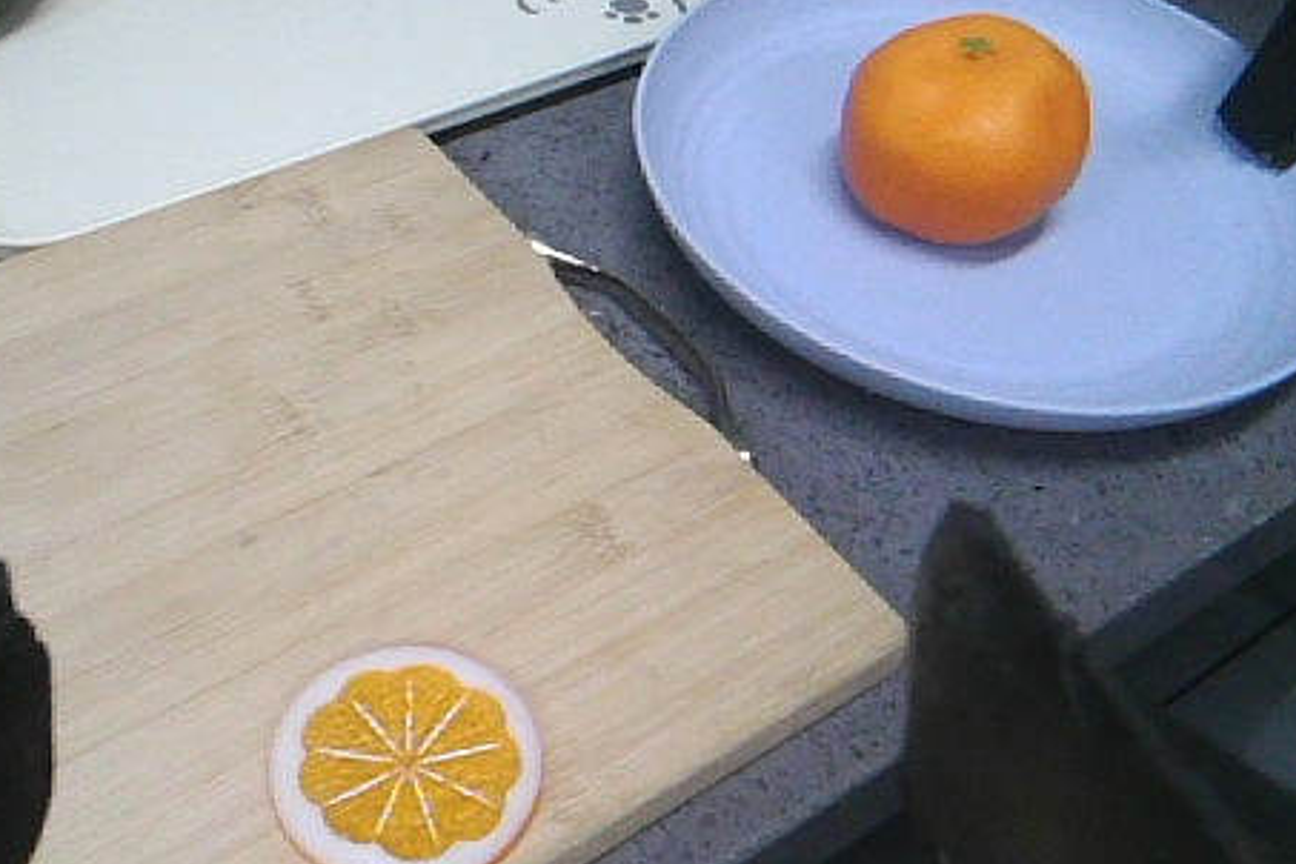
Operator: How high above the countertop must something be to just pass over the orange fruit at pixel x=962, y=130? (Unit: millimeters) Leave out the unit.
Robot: 61
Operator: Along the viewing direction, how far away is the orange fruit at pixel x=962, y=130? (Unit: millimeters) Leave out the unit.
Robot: 422
